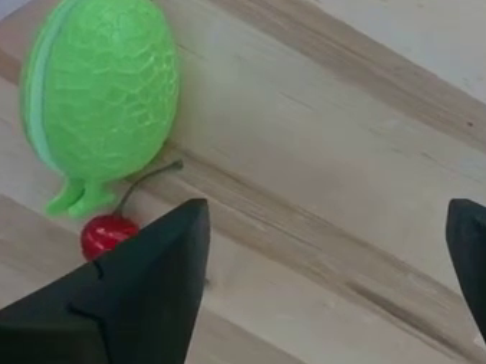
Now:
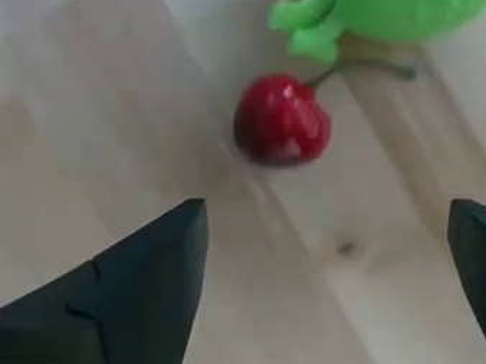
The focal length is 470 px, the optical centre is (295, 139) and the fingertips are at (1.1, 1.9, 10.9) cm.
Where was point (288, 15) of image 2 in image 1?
[56, 207]
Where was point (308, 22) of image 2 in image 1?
[71, 201]
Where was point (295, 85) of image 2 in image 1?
[100, 222]
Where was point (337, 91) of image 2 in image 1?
[142, 199]
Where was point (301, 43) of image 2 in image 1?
[77, 210]
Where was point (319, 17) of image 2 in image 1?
[80, 192]
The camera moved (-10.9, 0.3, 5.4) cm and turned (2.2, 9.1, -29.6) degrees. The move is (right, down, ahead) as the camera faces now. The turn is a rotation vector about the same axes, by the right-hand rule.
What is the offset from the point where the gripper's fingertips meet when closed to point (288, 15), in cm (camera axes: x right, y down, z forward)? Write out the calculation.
Same point in image 1: (56, 207)
Lens distortion: small
Corrected for the turn = (56, 207) rotated by (-2.2, -9.1, 29.6) degrees = (-52, 72)
Shift in x = -52 - 288 = -340 px
Pixels from centre = -52 - 295 = -347 px
Depth = (focal length * move right - pixels from centre * move ahead) / shift = (470 * (-10.9) - (-347) * 5.4) / (-340) = (-5123 - (-1873.8)) / (-340) = -3249.2 / (-340) = 9.6 cm
Right of the camera = (x - centre x) * depth / focal length = (288 - 295) * 9.6 / 470 = -0.1 cm
Down from the camera = (y - centre y) * depth / focal length = (15 - 139) * 9.6 / 470 = -2.5 cm
From the fingertips = (right, down, depth) - fingertips = (-0.1, -2.5, 9.6) - (1.1, 1.9, 10.9) = (-1.2, -4.4, -1.3) cm
Would the fingertips close on that exact spot? no
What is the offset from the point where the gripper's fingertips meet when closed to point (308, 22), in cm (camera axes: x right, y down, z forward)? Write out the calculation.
Same point in image 1: (71, 201)
Lens distortion: small
Corrected for the turn = (71, 201) rotated by (-2.2, -9.1, 29.6) degrees = (-33, 75)
Shift in x = -33 - 308 = -341 px
Pixels from centre = -33 - 295 = -328 px
Depth = (focal length * move right - pixels from centre * move ahead) / shift = (470 * (-10.9) - (-328) * 5.4) / (-341) = (-5123 - (-1771.2)) / (-341) = -3351.8 / (-341) = 9.8 cm
Right of the camera = (x - centre x) * depth / focal length = (308 - 295) * 9.8 / 470 = 0.3 cm
Down from the camera = (y - centre y) * depth / focal length = (22 - 139) * 9.8 / 470 = -2.4 cm
From the fingertips = (right, down, depth) - fingertips = (0.3, -2.4, 9.8) - (1.1, 1.9, 10.9) = (-0.8, -4.3, -1.1) cm
Would the fingertips close on that exact spot? no
